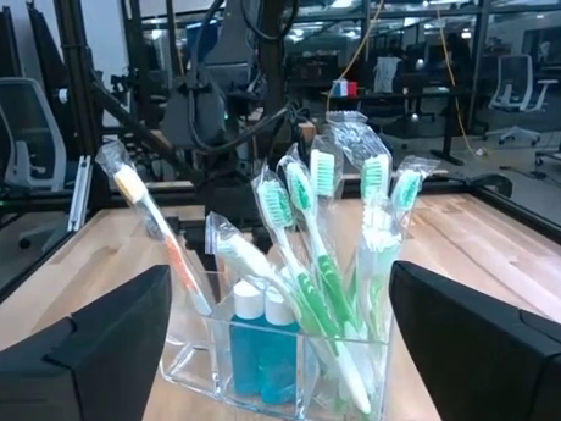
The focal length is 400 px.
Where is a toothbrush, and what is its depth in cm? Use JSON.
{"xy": [271, 193], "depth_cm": 24.7}
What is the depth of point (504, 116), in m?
4.719
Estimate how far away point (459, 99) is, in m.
4.647
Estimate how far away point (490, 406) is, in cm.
7.0
